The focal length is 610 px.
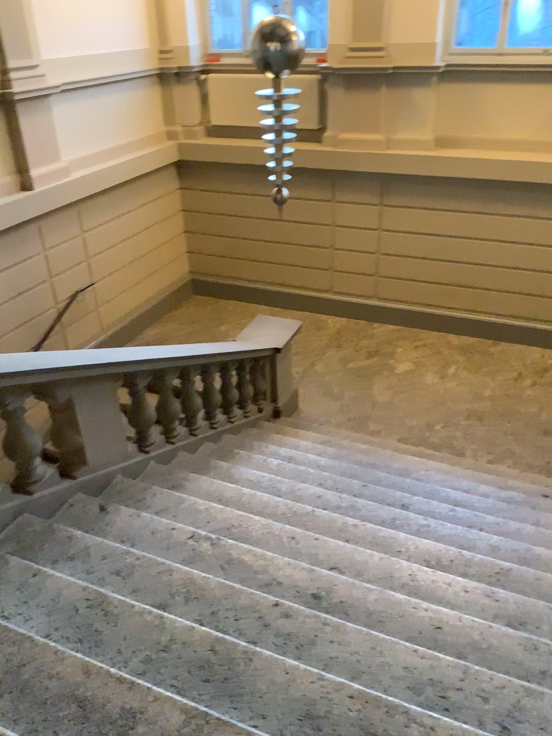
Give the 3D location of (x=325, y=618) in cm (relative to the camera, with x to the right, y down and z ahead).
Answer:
(20, 104, 245)

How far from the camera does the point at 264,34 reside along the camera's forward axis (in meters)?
4.57

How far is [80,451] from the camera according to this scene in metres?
3.41

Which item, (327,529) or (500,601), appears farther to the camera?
(327,529)

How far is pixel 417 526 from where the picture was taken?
361 centimetres

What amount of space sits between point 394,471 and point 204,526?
76.2 inches

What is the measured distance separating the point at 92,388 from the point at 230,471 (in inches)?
47.4

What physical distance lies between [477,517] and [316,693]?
7.18 feet

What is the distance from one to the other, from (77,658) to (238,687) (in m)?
0.53

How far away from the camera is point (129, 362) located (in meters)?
3.50

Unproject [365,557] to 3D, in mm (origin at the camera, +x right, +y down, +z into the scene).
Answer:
(457, 1000, 3078)

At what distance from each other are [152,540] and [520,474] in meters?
3.19

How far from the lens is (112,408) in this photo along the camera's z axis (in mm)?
3604

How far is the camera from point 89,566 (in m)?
2.63

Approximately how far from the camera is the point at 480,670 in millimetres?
2260

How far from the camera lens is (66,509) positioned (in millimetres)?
3127

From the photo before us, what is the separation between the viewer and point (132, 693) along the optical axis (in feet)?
6.05

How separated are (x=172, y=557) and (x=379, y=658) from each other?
103 cm

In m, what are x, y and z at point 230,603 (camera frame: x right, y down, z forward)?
(-0.18, 0.99, 2.48)
